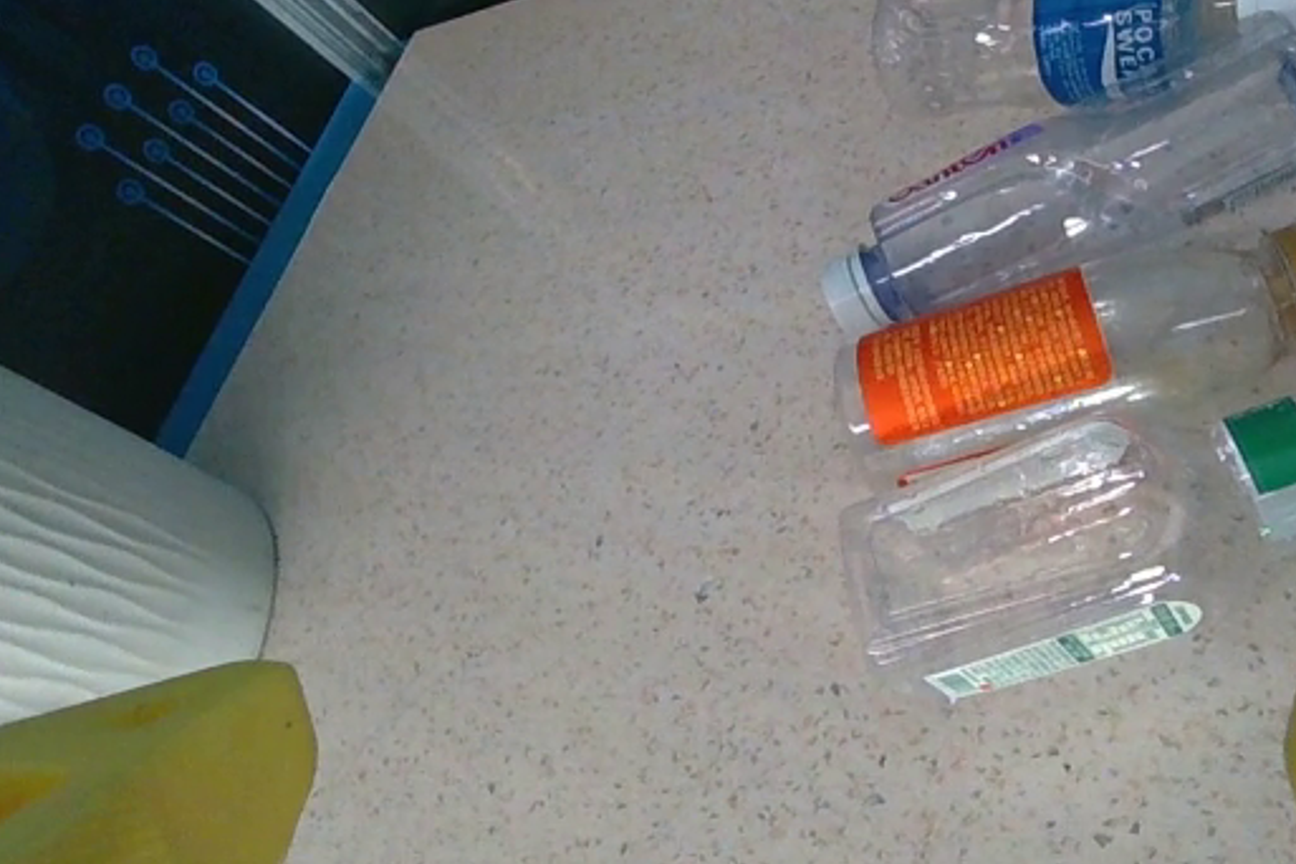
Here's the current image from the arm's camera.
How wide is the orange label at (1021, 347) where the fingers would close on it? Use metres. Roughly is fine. approximately 0.04m
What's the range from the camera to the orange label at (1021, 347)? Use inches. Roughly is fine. approximately 12in
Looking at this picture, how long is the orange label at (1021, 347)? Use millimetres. approximately 74mm
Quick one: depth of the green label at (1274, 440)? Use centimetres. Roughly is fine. approximately 26cm
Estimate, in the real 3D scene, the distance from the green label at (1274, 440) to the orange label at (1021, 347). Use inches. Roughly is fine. approximately 3in
